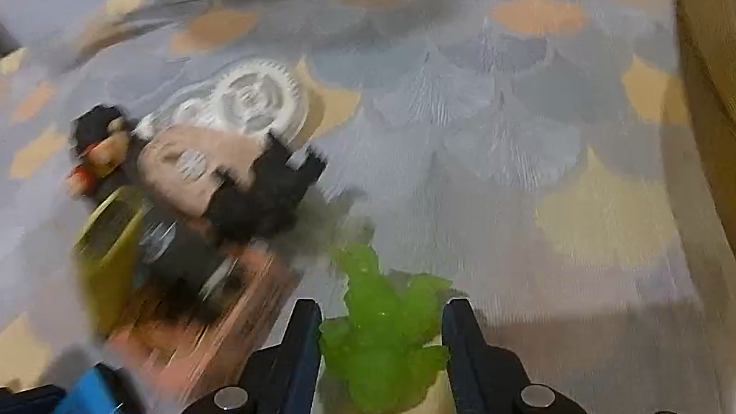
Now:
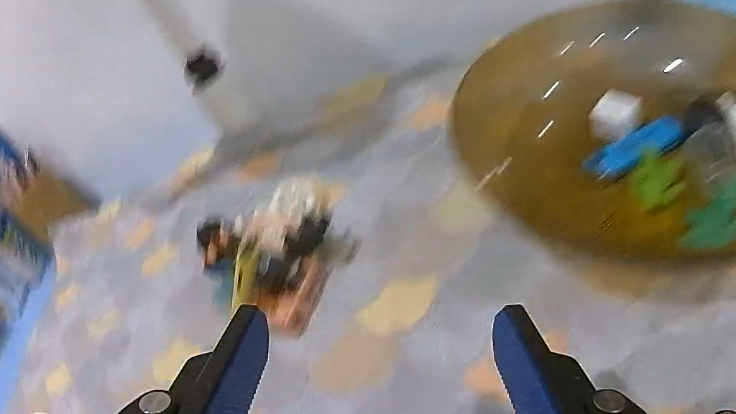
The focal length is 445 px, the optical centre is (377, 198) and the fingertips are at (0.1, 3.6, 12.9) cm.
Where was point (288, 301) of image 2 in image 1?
[198, 341]
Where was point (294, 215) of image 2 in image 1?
[247, 137]
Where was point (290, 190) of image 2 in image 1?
[251, 81]
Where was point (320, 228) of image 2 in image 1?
[300, 178]
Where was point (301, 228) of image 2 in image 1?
[257, 169]
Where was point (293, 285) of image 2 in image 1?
[214, 309]
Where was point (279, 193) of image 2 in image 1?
[231, 82]
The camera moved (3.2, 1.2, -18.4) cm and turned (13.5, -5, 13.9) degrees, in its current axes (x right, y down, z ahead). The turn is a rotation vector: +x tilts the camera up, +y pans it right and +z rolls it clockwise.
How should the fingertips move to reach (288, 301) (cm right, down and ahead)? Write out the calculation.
Same point in image 1: (198, 341)
Lens distortion: large, but it has little effect on this depth
With the camera's turn undone = (198, 341) rotated by (-13.5, 5, -13.9) degrees = (279, 501)
Parallax in y = 501 - 301 = 200 px
Pixels from centre = 501 - 198 = 303 px
Depth = (focal length * move down - pixels from centre * move ahead) / parallax = (445 * 1.2 - 303 * (-18.4)) / 200 = (534 - (-5575.2)) / 200 = 6109.2 / 200 = 30.5 cm
Right of the camera: about -6.4 cm
Down from the camera: about 7.3 cm
From the fingertips = (right, down, depth) - fingertips = (-6.4, 7.3, 30.5) - (0.1, 3.6, 12.9) = (-6.5, 3.7, 17.6) cm
Between the fingers? no
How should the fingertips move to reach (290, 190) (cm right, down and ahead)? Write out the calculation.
Same point in image 1: (251, 81)
Lens distortion: too large to triangulate
Depth: about 38.2 cm
Right of the camera = (x - centre x) * depth / focal length = (290 - 377) * 38.2 / 445 = -7.5 cm
Down from the camera = (y - centre y) * depth / focal length = (190 - 198) * 38.2 / 445 = -0.7 cm
From the fingertips = (right, down, depth) - fingertips = (-7.5, -0.7, 38.2) - (0.1, 3.6, 12.9) = (-7.6, -4.3, 25.3) cm
Between the fingers? no
